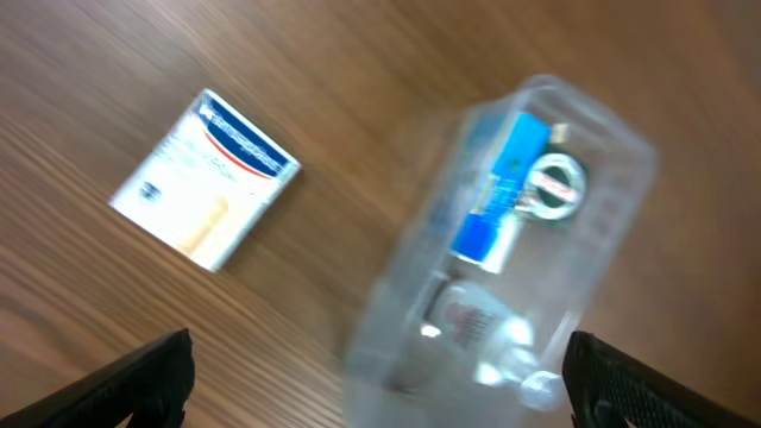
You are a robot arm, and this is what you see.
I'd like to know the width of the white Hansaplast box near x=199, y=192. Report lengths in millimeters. 84
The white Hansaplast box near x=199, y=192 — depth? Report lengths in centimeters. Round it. 28
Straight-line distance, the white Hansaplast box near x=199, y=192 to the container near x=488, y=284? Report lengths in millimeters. 283
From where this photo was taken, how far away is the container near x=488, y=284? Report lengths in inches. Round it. 16
